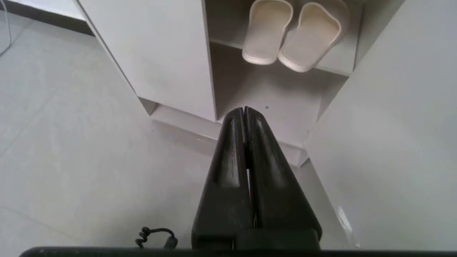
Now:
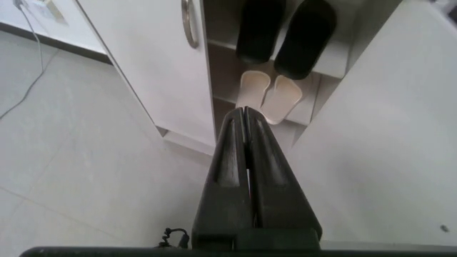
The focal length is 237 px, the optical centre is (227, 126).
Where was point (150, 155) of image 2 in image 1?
[133, 140]
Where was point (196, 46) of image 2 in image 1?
out of view
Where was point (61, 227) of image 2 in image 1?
[13, 231]
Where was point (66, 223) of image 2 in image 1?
[20, 227]
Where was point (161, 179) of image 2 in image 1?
[147, 169]
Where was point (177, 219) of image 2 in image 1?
[164, 219]
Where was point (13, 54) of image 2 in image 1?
out of view
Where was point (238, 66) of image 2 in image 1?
[246, 0]
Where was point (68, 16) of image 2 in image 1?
out of view
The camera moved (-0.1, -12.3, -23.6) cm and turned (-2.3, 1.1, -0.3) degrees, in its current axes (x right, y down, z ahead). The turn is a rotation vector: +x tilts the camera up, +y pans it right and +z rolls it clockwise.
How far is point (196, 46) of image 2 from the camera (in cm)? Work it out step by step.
In image 1: out of view, so can't triangulate
Estimated depth ≈ 45.9 cm
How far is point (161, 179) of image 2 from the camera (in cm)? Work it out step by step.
In image 1: (147, 169)
Lens distortion: small
Corrected for the turn = (147, 169) rotated by (2.3, -1.1, 0.3) degrees = (142, 159)
Shift in y = 159 − 179 = -20 px
Pixels from centre = 159 − 126 = 33 px
Depth = (focal length × move down − pixels from centre × move ahead) ÷ shift = (237 × (-12.3) − 33 × (-23.6)) ÷ (-20) = (-2915.1 − (-778.8)) ÷ (-20) = -2136.3 ÷ (-20) = 106.8 cm
